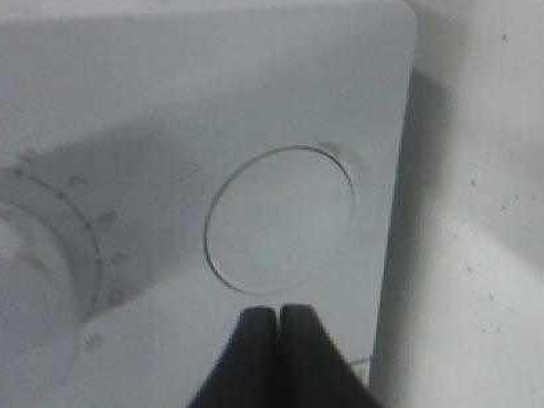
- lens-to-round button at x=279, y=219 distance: 142 mm
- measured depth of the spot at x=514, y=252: 146 mm
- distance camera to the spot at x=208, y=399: 88 mm
